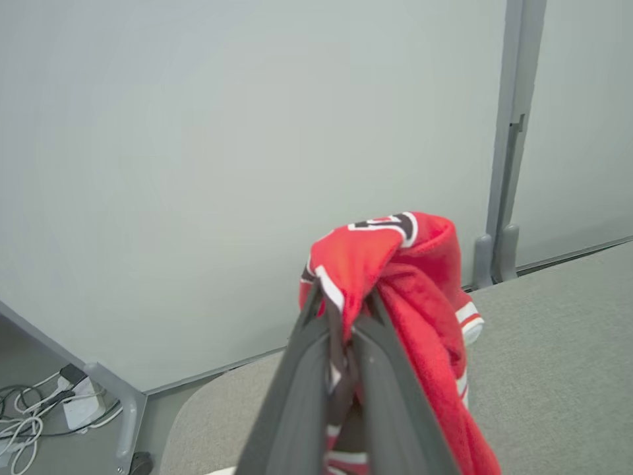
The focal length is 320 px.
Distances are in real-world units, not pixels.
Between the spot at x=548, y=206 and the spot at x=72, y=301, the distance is 104 cm.
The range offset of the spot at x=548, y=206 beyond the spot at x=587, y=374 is 39 cm.
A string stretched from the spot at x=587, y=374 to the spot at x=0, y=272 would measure 89 cm.
